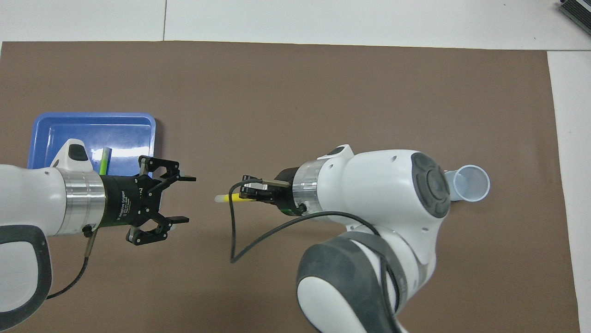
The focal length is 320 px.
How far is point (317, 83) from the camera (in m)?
0.924
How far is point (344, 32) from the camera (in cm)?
93.7
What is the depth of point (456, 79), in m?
0.926
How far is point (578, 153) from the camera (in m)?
0.896
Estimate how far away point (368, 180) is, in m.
0.343
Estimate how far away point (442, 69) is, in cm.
92.9
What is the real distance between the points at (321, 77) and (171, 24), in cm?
46.9
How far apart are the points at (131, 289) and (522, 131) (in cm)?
115.1
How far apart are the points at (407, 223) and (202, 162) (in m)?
0.669
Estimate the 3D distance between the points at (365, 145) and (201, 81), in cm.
50.8
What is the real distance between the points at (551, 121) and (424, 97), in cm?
36.6
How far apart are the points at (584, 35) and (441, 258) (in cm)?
79.6
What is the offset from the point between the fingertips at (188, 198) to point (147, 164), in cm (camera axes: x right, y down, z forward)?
-3.3, -6.3, -9.2
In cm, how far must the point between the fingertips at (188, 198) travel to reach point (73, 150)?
20.7
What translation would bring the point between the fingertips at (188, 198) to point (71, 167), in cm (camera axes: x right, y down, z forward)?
-9.1, -5.9, -18.2
